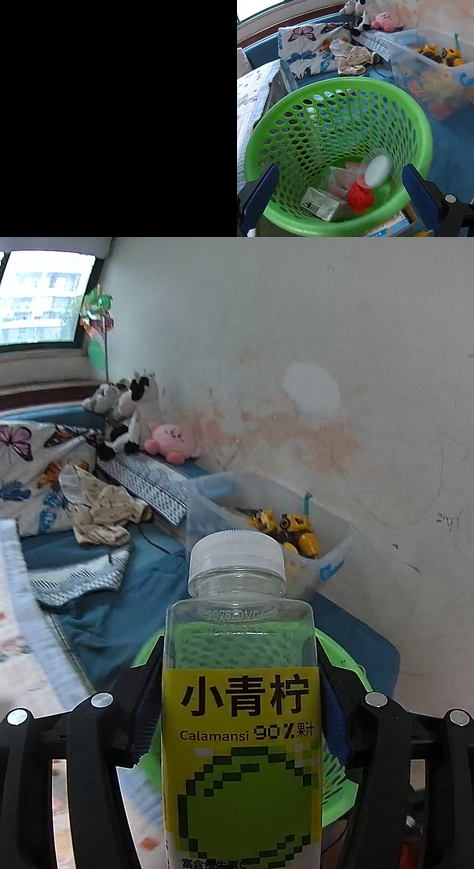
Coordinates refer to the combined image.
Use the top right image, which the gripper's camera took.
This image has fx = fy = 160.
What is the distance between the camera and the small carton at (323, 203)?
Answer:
9.8 in.
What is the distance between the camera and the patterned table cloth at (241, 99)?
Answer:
14.5 in.
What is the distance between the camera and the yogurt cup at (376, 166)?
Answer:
14.0 in.
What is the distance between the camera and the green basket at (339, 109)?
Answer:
13.0 in.
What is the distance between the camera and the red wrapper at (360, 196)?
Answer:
12.1 in.
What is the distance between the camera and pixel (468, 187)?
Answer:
13.8 in.
